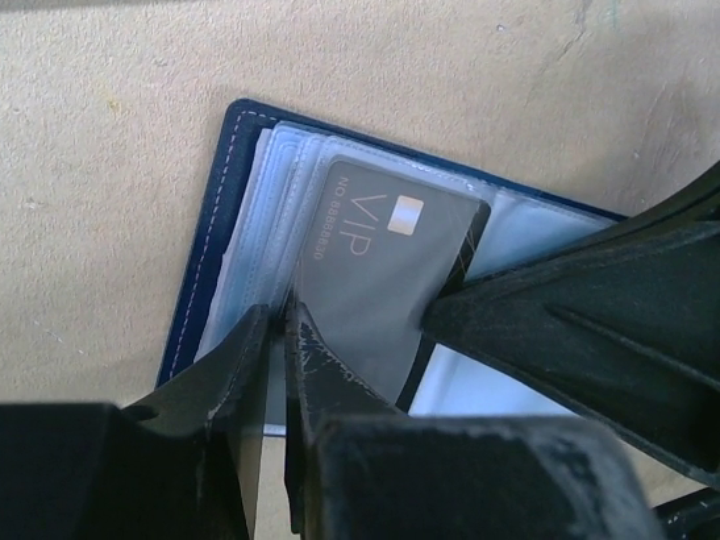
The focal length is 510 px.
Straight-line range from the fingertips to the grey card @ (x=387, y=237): 4.1 cm.
